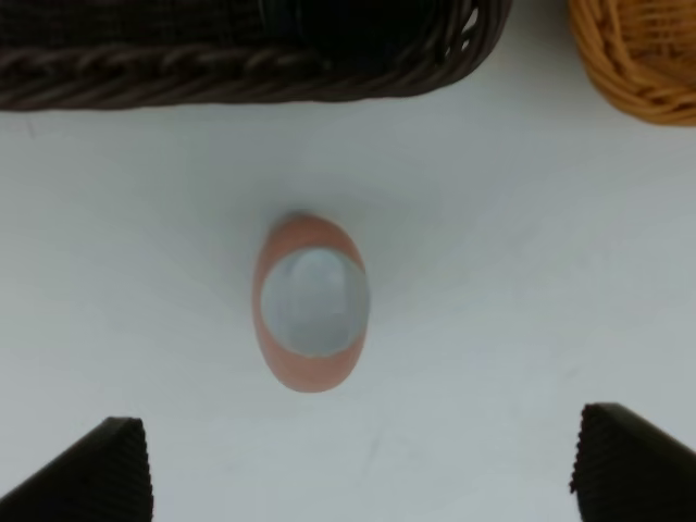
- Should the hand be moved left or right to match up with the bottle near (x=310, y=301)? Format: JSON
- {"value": "left"}
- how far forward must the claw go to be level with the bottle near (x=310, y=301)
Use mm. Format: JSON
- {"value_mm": 45}
